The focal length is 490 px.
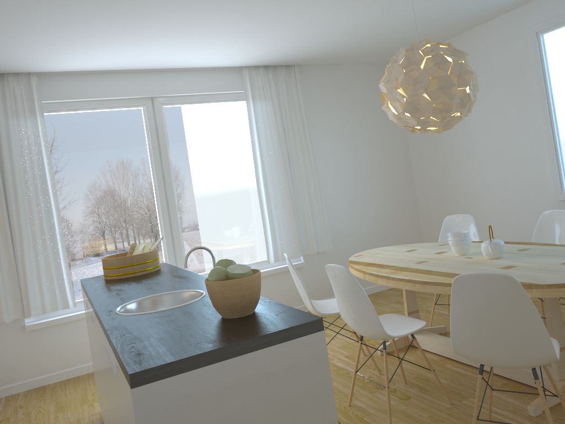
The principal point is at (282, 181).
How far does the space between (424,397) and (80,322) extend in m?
3.02

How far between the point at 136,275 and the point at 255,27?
2.16 meters

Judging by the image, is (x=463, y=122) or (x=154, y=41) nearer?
(x=154, y=41)

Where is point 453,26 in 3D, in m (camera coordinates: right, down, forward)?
(1.69, -1.53, 4.83)

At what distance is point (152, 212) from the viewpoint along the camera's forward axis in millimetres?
4807

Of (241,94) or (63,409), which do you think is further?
(241,94)

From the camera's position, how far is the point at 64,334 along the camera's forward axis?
170 inches

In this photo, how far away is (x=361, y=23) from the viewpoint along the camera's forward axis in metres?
4.29

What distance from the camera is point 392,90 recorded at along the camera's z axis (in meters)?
3.18

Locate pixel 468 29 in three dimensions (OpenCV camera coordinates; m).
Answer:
(1.91, -1.56, 5.02)

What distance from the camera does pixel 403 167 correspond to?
6064 millimetres

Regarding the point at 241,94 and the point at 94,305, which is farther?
the point at 241,94

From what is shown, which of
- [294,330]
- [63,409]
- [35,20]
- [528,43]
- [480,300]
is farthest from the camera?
[528,43]

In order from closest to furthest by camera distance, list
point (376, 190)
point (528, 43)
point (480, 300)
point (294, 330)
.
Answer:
point (294, 330) → point (480, 300) → point (528, 43) → point (376, 190)

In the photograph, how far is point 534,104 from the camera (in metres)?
4.51

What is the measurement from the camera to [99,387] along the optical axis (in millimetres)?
2944

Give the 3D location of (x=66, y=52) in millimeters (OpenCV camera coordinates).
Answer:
(-1720, -1027, 3889)

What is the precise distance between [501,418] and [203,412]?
1.94m

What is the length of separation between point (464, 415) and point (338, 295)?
3.03 ft

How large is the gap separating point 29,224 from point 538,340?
3.89 m

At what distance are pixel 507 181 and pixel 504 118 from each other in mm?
627

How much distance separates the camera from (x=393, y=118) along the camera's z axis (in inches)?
133

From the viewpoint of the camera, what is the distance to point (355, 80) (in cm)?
585
